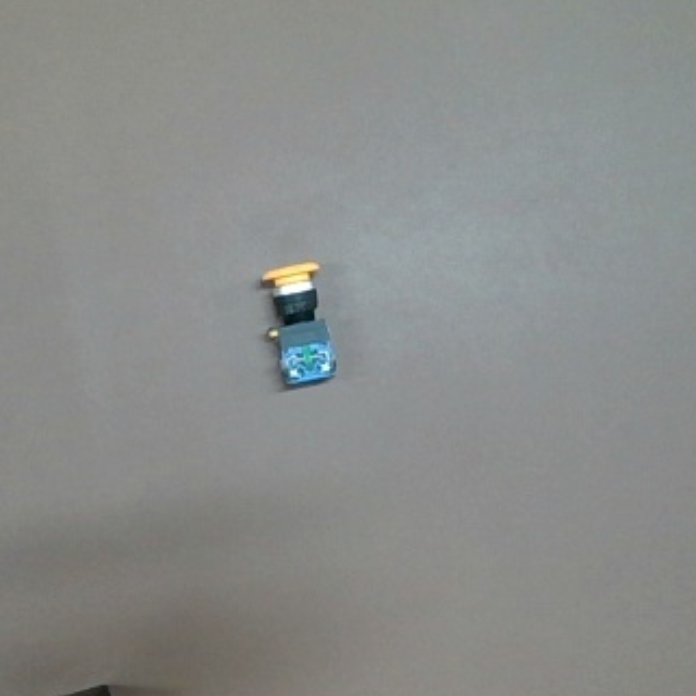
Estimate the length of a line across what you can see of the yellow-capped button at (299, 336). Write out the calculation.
Actual size ≈ 7.7 cm
Edge pixels: (286, 264), (308, 382)
Size in the image = √((308 − 286)² + (382 − 264)²) = 120 px
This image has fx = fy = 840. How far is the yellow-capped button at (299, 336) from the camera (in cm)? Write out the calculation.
Distance = focal length × actual size ÷ size in the image = 840 × 7.7 ÷ 120 = 53.9 cm
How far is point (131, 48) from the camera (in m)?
0.555
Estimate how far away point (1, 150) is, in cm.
56.3
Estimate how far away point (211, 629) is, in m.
0.603
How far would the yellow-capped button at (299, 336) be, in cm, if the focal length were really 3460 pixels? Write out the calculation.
Distance = focal length × actual size ÷ size in the image = 3460 × 7.7 ÷ 120 = 222.0 cm
